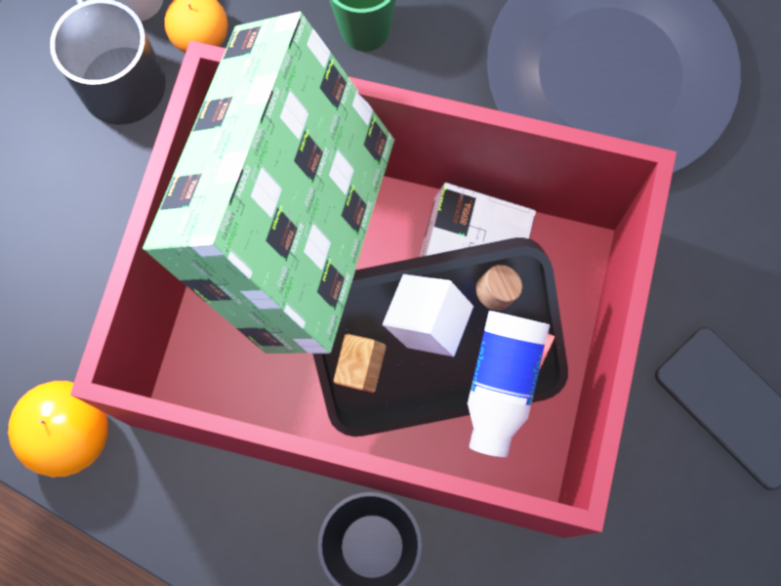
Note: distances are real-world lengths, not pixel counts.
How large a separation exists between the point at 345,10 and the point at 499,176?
207 mm

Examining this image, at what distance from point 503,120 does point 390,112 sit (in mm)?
94

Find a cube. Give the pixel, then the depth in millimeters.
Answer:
(428, 314), 771 millimeters

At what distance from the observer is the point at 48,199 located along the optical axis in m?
0.970

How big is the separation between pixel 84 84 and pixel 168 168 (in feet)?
0.543

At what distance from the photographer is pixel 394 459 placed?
90.0cm

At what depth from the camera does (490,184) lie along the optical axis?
92.1 centimetres

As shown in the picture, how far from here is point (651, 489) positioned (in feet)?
2.932

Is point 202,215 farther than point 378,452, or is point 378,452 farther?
point 378,452

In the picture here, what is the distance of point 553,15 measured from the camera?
1008mm

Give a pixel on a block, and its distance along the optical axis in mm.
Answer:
(359, 363), 812 mm

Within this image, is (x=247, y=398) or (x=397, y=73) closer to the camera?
(x=247, y=398)

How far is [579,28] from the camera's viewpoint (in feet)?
3.305

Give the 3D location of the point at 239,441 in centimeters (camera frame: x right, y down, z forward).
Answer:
(-11.5, 11.3, 76.8)

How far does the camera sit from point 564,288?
0.939 m

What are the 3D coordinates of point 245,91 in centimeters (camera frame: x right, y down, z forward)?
(-10.4, -14.5, 72.7)

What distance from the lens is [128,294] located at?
2.578 ft

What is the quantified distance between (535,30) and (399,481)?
49.6cm

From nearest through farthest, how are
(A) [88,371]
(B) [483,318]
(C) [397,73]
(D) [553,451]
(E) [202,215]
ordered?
(E) [202,215] < (A) [88,371] < (B) [483,318] < (D) [553,451] < (C) [397,73]
